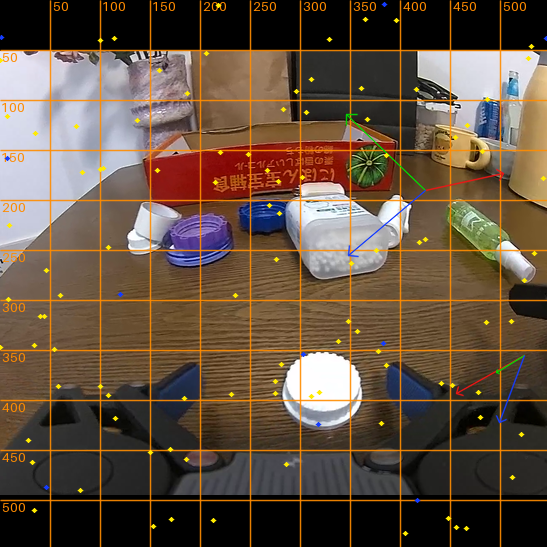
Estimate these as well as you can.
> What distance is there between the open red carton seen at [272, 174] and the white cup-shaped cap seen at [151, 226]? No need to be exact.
17 cm.
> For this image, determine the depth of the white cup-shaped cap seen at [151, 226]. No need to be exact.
29 cm.
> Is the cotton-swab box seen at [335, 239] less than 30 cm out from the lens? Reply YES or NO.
YES.
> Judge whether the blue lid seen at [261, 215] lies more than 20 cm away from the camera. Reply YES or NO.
YES.
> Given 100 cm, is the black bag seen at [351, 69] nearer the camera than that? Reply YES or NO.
YES.
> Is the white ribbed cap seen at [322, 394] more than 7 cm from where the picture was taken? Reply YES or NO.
YES.
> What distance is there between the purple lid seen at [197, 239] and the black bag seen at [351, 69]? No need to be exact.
50 cm.
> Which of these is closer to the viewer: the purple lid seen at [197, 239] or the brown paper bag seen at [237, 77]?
The purple lid.
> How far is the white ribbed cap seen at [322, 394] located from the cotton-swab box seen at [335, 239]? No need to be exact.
12 cm.
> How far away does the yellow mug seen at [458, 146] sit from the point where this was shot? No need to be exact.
51 cm.
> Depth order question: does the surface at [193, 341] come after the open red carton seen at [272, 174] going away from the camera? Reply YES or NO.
NO.
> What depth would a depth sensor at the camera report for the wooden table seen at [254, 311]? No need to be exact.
22 cm.
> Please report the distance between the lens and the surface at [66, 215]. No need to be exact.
44 cm.
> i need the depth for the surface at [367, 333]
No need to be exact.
19 cm.
